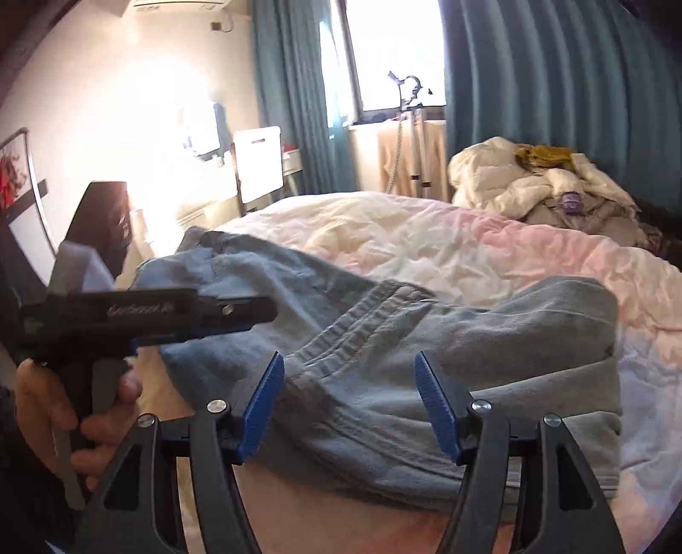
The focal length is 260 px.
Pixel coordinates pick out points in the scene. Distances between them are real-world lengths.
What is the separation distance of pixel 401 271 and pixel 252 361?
0.781 ft

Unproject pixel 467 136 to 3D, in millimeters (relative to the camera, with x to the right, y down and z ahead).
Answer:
(631, -784, 1106)

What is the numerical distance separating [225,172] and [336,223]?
104.2 centimetres

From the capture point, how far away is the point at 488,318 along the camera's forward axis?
18.3cm

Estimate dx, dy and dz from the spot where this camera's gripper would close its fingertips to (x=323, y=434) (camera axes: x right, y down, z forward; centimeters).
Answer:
(-1.7, 6.5, 2.9)

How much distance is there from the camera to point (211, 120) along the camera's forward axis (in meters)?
1.248

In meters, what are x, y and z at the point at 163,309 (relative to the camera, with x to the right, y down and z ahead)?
(-0.085, 0.011, 0.099)

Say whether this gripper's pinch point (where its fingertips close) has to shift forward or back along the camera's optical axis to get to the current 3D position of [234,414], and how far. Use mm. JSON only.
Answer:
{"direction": "back", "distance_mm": 59}

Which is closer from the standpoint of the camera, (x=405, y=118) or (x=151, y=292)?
(x=151, y=292)

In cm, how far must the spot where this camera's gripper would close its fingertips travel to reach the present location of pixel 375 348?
9.1

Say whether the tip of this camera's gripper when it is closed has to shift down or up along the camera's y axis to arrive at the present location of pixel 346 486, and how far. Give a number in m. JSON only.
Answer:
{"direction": "down", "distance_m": 0.102}

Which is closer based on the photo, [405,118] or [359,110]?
[405,118]

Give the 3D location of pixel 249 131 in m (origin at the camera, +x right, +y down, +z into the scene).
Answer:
(-0.443, -0.703, 0.986)

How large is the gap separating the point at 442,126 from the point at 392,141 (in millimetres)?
298

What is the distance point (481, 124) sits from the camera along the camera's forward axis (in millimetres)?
1022

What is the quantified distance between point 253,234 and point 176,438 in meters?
0.487

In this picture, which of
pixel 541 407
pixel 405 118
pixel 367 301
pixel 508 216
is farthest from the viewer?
pixel 405 118

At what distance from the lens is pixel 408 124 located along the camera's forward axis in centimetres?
112.9

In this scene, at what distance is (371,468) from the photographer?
5.16 inches

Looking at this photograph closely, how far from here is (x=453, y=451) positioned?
63mm

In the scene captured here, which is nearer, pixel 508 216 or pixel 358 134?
pixel 508 216

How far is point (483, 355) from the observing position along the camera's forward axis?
0.537ft

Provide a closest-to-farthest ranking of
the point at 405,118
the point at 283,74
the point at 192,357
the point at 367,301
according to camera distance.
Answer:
the point at 192,357
the point at 367,301
the point at 405,118
the point at 283,74

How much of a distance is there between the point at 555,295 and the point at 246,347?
0.269 m

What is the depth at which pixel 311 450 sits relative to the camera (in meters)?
0.156

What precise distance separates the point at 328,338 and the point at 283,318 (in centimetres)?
6.0

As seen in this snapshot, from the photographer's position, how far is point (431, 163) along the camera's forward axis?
127.8cm
